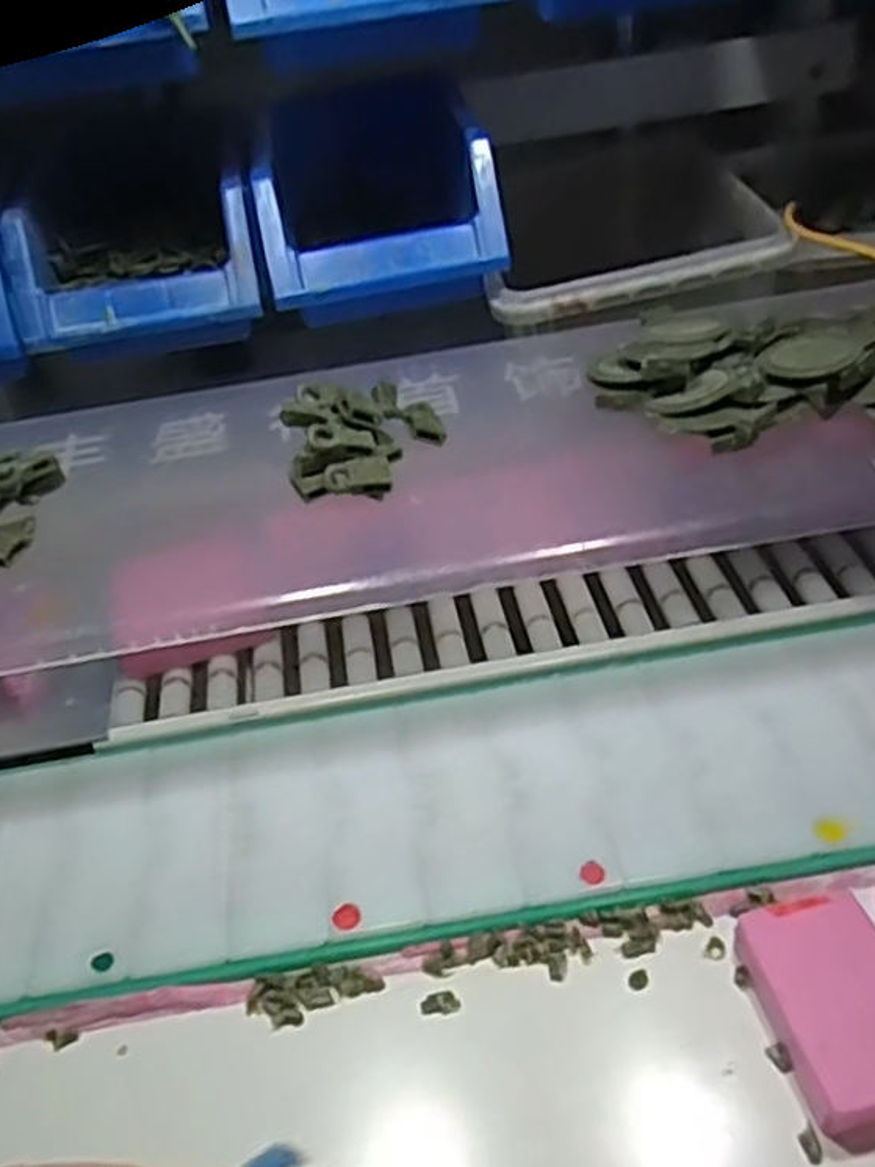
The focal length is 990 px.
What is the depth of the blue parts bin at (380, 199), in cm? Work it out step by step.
Opposite edges: (256, 217), (496, 172)
Actual size ≈ 13.2 cm
Size in pixels = sqrt((496 - 256)^2 + (217 - 172)^2) = 244 px
Distance from the camera = focal length * actual size / size in pixels = 990 * 13.2 / 244 = 53.6 cm
